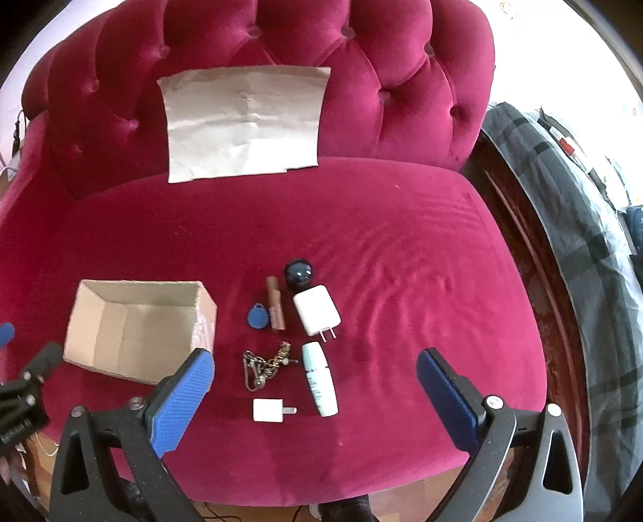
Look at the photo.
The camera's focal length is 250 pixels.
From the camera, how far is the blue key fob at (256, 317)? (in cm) about 31.2 cm
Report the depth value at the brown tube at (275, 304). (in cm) about 31.0 cm
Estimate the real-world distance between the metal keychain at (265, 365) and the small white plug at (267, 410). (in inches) about 2.3 in
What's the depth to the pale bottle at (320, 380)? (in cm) about 26.4 cm
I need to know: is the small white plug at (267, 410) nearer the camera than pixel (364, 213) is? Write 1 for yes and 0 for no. 1
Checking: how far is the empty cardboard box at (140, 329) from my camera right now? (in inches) about 11.1 in
